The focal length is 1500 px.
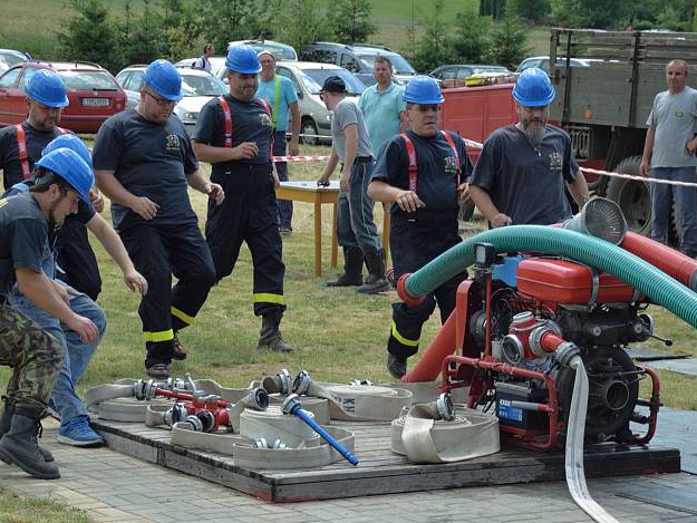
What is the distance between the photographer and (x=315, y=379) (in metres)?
9.85

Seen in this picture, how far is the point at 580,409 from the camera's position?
22.7ft

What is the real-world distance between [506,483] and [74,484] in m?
2.02

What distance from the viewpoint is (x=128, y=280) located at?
7.80 metres

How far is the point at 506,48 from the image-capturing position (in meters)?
51.2

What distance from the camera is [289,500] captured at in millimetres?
6622

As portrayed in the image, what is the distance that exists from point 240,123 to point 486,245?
3.57 m

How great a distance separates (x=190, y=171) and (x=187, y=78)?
20327mm

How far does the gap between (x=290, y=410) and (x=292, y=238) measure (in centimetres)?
1038

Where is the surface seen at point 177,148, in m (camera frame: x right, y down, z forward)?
(-1.09, -0.72, 9.64)

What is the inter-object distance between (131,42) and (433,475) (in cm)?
4108

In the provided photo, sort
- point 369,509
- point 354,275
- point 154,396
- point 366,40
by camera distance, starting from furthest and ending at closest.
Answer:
point 366,40, point 354,275, point 154,396, point 369,509

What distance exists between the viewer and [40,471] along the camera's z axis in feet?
22.9

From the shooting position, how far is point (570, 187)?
357 inches

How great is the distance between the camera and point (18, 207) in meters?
6.71

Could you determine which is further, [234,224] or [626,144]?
[626,144]

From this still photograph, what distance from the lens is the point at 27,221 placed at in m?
6.67

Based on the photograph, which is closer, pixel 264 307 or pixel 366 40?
pixel 264 307

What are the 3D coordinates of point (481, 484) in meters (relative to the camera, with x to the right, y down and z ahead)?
(0.62, 1.05, 7.03)

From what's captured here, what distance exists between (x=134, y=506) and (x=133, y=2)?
223 feet

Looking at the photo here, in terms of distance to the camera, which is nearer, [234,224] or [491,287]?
[491,287]

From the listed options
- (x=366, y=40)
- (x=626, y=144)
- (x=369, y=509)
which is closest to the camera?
(x=369, y=509)

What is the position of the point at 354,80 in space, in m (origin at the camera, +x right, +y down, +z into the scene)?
(0.12, -3.89, 32.45)
